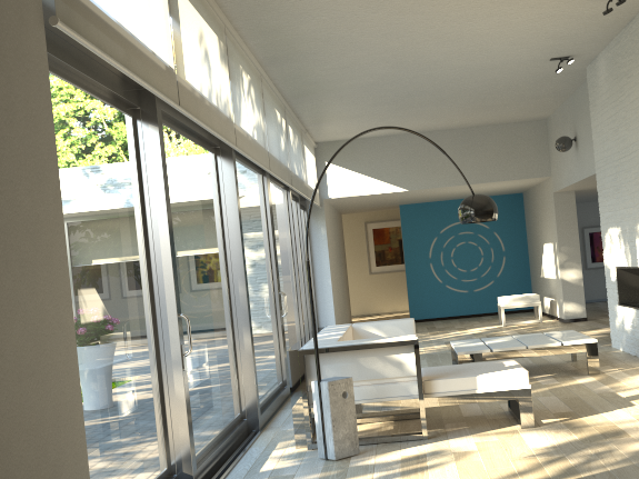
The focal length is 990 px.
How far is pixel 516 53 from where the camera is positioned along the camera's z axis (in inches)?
378

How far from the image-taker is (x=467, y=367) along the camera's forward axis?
22.2 ft

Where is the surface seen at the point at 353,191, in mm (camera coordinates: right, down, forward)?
(520, -715, 14849)

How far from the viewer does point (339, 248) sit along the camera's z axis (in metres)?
17.7

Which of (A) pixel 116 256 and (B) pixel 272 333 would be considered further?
(B) pixel 272 333

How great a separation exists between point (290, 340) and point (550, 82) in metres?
4.38

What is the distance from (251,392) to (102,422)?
294cm

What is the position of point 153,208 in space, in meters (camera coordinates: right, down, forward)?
(-0.89, -0.17, 5.37)

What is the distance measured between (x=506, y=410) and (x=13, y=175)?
482 cm

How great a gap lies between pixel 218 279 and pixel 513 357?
9.89 feet

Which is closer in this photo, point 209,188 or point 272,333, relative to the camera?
point 209,188

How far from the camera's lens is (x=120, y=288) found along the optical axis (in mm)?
4805

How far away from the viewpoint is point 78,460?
3.30 meters

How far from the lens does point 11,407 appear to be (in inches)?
111

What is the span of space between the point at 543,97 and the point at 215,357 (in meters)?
7.44

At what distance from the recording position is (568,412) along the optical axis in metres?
6.66

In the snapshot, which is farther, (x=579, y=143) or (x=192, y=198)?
(x=579, y=143)

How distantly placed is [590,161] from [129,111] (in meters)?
7.66

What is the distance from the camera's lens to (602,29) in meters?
8.86

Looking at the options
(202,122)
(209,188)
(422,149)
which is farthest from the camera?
(422,149)

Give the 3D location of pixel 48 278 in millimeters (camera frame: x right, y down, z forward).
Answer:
(-874, 127, 3211)

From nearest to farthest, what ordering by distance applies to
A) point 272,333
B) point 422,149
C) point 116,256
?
1. point 116,256
2. point 272,333
3. point 422,149

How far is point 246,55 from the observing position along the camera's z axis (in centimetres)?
831
